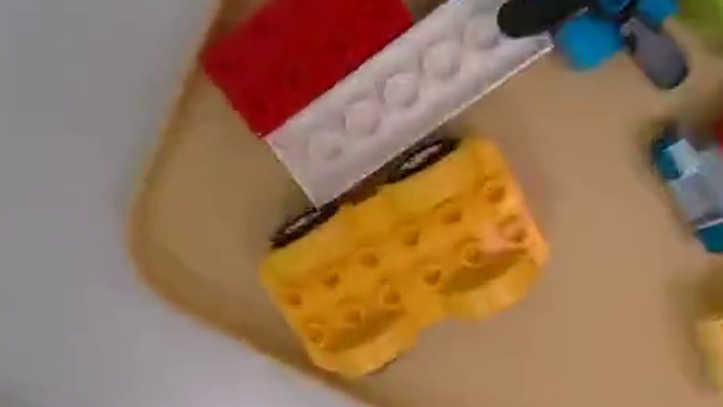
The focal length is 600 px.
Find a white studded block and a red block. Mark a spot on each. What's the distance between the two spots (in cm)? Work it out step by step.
White studded block: at (452, 57), depth ≈ 20.2 cm
Red block: at (340, 13), depth ≈ 19.8 cm
Difference across the image ≈ 4.0 cm
Depth difference = 20.2 − 19.8 = 0.4 cm
Distance = √(difference across the image² + depth difference²) = √(4.0² + 0.4²) = 4.0 cm
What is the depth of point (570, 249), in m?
0.234
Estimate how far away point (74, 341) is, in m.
0.267
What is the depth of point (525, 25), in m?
0.185
